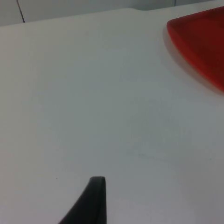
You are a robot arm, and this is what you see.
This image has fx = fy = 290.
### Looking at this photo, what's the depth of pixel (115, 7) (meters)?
0.746m

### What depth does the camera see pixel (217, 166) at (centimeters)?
43.1cm

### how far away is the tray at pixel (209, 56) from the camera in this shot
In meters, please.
0.600m

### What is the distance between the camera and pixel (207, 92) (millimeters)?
534mm

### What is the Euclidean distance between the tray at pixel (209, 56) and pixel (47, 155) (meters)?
0.385m

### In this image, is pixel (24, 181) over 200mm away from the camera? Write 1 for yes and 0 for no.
1

